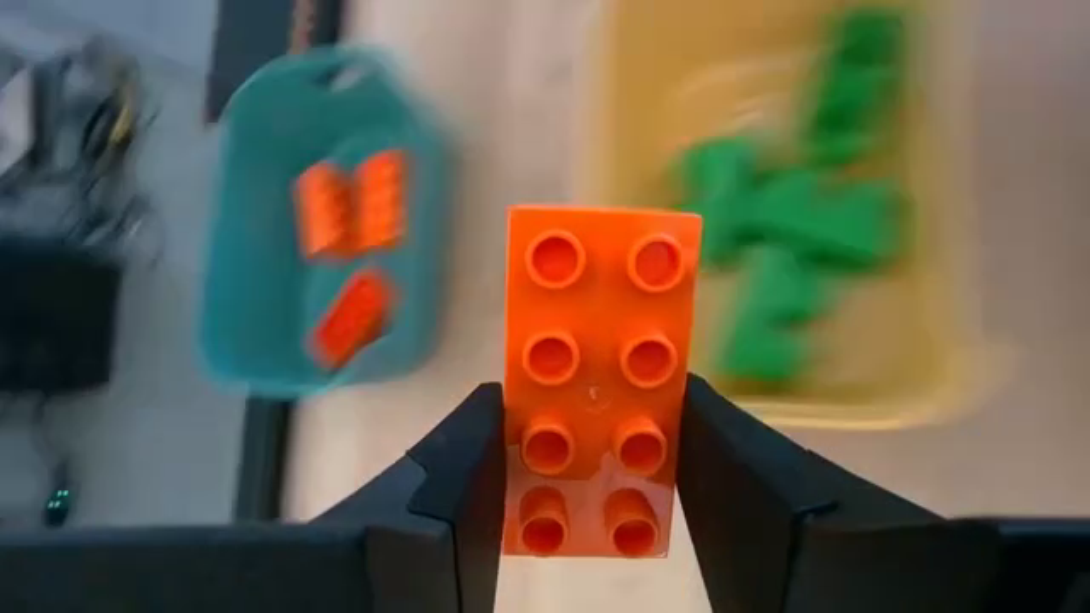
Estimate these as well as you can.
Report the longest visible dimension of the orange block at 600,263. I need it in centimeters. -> 6.2 centimeters
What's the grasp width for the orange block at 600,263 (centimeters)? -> 3.1 centimeters
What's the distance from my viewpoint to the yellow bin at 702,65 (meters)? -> 0.299 meters
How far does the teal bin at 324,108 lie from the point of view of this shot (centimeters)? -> 37.9 centimeters
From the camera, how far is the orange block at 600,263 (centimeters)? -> 9.2 centimeters
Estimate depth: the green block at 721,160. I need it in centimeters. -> 26.6 centimeters
